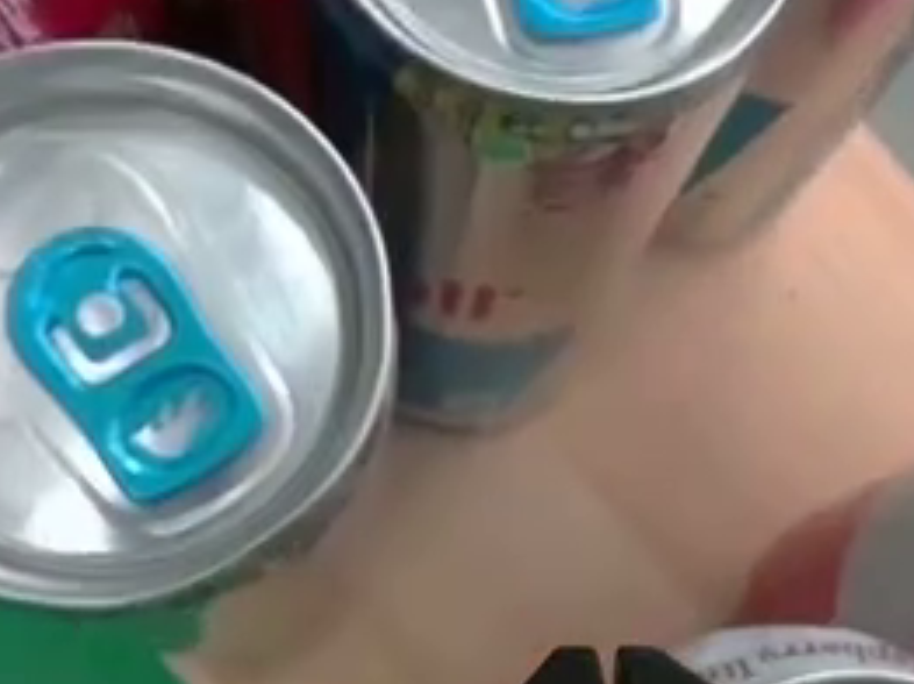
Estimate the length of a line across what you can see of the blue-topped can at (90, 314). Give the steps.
Real size ≈ 5.1 cm
Edges: (90, 43), (90, 608)
Size in pixels = 608 − 43 = 565 px
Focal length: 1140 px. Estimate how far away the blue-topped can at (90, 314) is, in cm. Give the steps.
Distance = focal length × real size ÷ size in pixels = 1140 × 5.1 ÷ 565 = 10.3 cm
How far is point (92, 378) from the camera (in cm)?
10.0
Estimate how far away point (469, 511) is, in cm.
23.7
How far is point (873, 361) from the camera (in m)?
0.254
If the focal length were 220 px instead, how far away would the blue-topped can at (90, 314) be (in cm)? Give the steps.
Distance = focal length × real size ÷ size in pixels = 220 × 5.1 ÷ 565 = 2.0 cm
